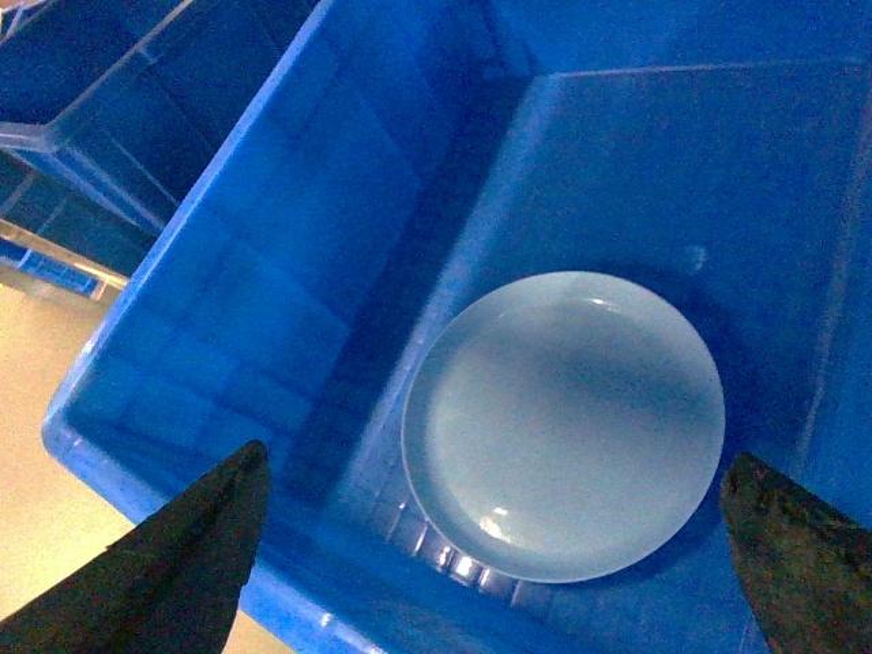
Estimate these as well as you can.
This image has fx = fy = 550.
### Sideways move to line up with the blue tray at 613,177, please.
Right by 113 mm.

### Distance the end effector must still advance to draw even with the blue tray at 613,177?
About 340 mm.

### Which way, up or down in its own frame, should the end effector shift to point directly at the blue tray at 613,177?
Down.

